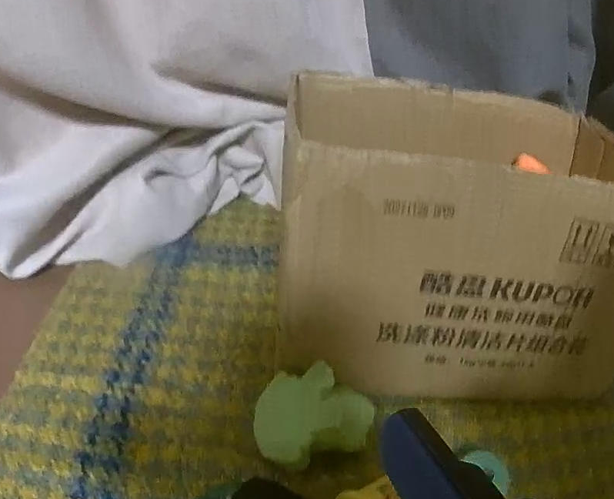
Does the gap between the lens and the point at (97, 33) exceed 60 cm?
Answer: No.
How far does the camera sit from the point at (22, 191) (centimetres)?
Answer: 31.8
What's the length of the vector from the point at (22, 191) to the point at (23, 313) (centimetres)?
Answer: 9.7
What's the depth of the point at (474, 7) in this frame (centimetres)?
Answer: 34.9
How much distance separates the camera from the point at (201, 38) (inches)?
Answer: 13.6
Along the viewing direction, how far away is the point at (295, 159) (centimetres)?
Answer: 19.4
